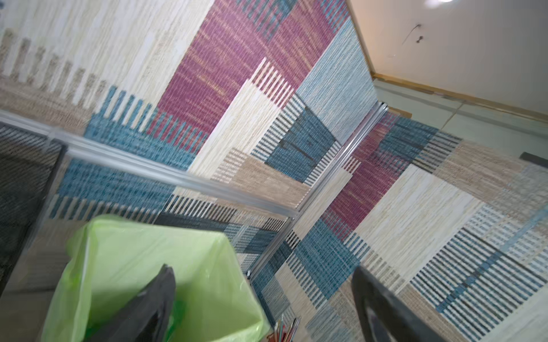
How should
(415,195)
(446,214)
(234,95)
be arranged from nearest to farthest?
(234,95)
(446,214)
(415,195)

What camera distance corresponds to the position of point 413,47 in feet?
6.29

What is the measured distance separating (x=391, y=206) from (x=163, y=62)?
767 mm

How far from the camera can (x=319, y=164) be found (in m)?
0.79

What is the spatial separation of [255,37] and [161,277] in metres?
0.44

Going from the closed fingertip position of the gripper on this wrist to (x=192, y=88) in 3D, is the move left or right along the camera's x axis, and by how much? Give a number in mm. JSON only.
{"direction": "left", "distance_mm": 148}

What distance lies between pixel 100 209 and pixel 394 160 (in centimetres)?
90.6

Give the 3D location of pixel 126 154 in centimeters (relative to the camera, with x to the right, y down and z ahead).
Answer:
(-28.2, -2.2, 39.5)

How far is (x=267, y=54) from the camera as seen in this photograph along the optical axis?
43.7 centimetres

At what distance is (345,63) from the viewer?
564mm

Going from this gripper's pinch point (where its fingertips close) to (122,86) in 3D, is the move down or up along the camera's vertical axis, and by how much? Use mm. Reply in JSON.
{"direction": "up", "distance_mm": 185}

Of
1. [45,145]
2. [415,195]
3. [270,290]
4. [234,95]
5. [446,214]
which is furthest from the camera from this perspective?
[270,290]

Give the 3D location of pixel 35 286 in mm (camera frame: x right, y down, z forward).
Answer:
(-538, 269, 452)

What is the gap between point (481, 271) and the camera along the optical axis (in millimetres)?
495

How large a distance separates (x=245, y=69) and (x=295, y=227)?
2.252 feet

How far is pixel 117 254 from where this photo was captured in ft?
1.17

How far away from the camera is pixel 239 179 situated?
0.61 m

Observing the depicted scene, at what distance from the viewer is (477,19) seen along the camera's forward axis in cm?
135.1

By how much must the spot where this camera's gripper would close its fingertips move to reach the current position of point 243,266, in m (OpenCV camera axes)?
(-0.093, 0.403, 0.831)

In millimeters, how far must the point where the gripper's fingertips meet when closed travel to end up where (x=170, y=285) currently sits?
43

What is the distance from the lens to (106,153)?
0.37 meters

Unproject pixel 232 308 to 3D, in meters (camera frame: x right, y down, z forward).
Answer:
(-0.067, 0.288, 0.411)

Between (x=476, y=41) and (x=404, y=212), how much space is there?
178.0cm

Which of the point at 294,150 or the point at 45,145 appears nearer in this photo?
the point at 45,145

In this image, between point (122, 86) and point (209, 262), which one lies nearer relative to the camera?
point (122, 86)

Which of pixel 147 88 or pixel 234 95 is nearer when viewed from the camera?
pixel 147 88

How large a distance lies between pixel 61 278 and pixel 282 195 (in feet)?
2.07
